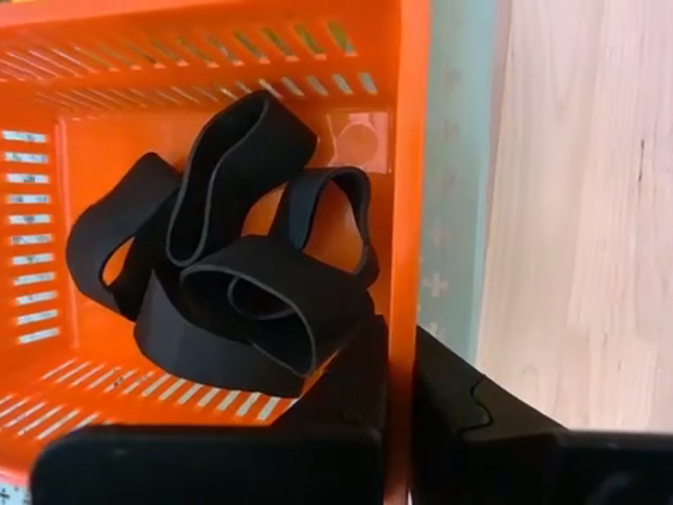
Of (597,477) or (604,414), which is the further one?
(604,414)

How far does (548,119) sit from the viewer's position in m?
0.264

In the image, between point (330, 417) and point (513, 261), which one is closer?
point (330, 417)

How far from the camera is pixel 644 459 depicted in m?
0.035

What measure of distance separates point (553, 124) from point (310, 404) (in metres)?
0.257

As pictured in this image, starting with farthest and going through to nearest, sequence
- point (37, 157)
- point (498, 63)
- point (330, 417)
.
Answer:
point (498, 63) → point (37, 157) → point (330, 417)

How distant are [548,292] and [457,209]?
7.2 centimetres

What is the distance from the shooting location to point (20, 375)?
209mm

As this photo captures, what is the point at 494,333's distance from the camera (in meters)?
0.273

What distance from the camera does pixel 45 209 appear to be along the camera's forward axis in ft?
0.728

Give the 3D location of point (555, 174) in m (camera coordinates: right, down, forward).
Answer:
(0.128, -0.045, 0.262)

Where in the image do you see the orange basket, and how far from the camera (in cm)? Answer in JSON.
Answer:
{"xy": [3, 253], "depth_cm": 20.8}

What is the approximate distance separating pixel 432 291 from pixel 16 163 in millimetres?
231

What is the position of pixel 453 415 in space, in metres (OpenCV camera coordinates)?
(0.016, 0.023, 0.062)

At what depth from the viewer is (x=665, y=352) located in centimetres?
24.4

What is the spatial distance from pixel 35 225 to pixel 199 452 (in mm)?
229

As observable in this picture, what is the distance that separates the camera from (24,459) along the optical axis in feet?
0.505

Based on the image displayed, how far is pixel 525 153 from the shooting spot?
268 millimetres
